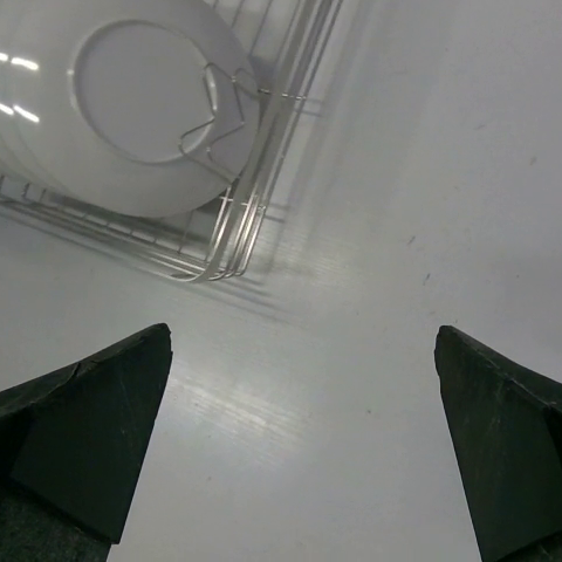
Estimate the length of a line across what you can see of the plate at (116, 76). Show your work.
True span ~ 19.8 cm
Edges: (14, 108), (258, 108)
Apparent span = 258 - 14 = 244 px
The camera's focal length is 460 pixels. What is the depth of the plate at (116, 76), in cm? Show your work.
Depth = focal length * true span / apparent span = 460 * 19.8 / 244 = 37.3 cm
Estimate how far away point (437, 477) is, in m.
0.366
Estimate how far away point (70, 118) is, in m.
0.369
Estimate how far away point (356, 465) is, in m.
0.388
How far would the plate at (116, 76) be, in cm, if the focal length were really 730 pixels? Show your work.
Depth = focal length * true span / apparent span = 730 * 19.8 / 244 = 59.2 cm
